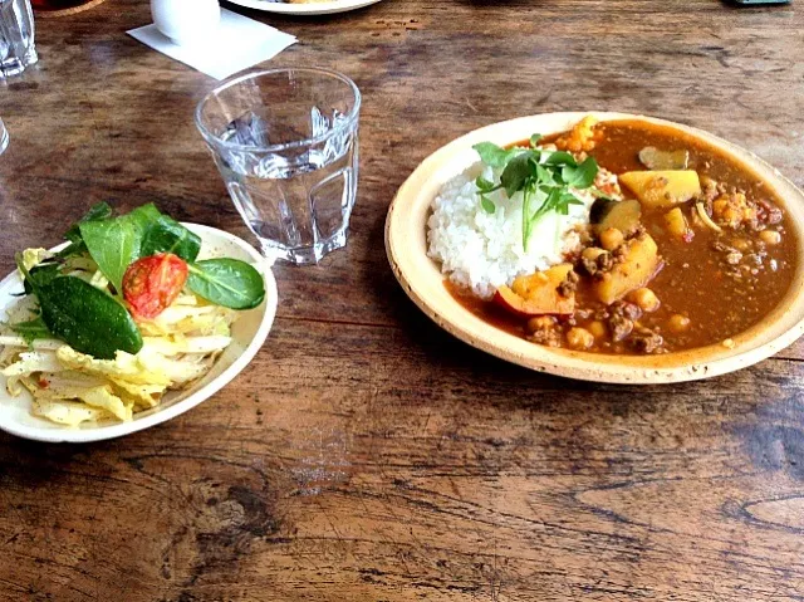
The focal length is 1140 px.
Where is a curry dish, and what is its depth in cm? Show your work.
Position in the image: (653, 250)
Opposite edges: (483, 318), (779, 200)
Apparent size = √((779 - 483)² + (318 - 200)²) = 319 px
Actual size ≈ 16.6 cm
Depth = focal length × actual size / apparent size = 1140 × 16.6 / 319 = 59.3 cm
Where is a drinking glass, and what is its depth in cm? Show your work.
Position in the image: (287, 156)
Opposite edges: (264, 71), (317, 262)
Apparent size = √((317 - 264)² + (262 - 71)²) = 198 px
Actual size ≈ 10.9 cm
Depth = focal length × actual size / apparent size = 1140 × 10.9 / 198 = 62.8 cm
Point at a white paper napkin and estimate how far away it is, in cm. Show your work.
Position in the image: (222, 47)
Opposite edges: (128, 34), (294, 43)
Apparent size = √((294 - 128)² + (43 - 34)²) = 166 px
Actual size ≈ 12.4 cm
Depth = focal length × actual size / apparent size = 1140 × 12.4 / 166 = 85.2 cm
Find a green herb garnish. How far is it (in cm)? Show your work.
Position in the image: (534, 180)
Opposite edges: (478, 177), (591, 185)
Apparent size = √((591 - 478)² + (185 - 177)²) = 113 px
Actual size ≈ 5.8 cm
Depth = focal length × actual size / apparent size = 1140 × 5.8 / 113 = 58.5 cm
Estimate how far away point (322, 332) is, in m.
0.595
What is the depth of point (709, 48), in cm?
82.7
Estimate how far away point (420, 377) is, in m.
0.566
